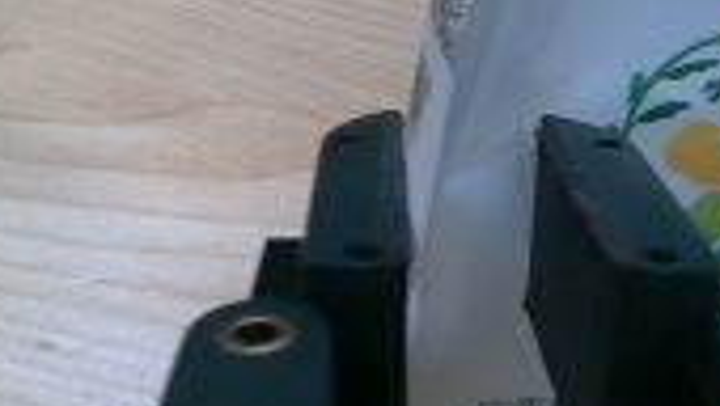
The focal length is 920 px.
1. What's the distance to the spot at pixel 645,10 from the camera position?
9.1 cm.
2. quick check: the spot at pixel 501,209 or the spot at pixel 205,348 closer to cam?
The spot at pixel 205,348.
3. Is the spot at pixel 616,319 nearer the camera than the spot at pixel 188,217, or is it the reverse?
The spot at pixel 616,319.
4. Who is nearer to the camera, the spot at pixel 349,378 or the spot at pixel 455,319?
The spot at pixel 349,378.
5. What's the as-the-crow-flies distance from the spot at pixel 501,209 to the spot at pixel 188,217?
10.1 cm.
